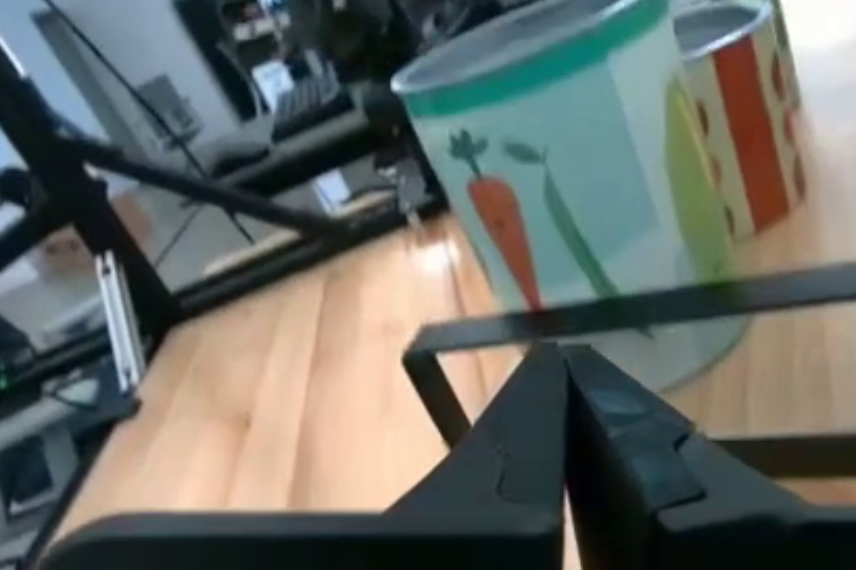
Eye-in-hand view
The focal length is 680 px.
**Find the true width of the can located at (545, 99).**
Roughly 58 mm.

